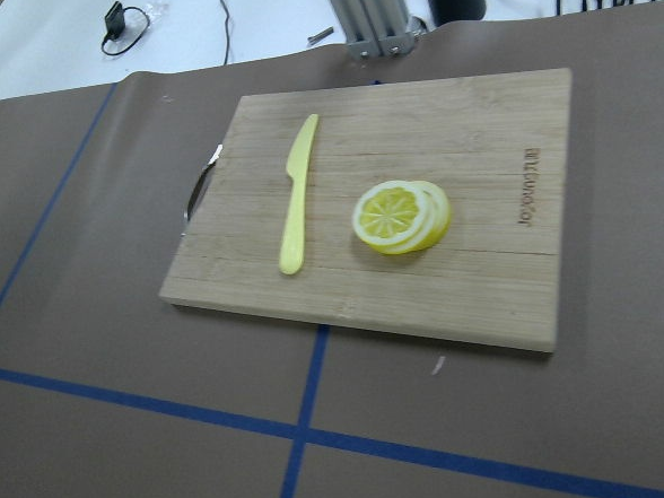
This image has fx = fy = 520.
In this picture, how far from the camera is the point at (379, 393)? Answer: ~37 cm
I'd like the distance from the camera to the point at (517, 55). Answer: ~47 cm
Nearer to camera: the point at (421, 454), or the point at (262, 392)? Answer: the point at (421, 454)
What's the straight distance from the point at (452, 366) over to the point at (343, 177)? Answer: ~19 cm
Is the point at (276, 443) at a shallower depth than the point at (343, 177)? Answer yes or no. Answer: yes
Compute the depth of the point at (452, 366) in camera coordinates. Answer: ~36 cm
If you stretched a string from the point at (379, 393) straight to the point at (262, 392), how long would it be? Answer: ~9 cm
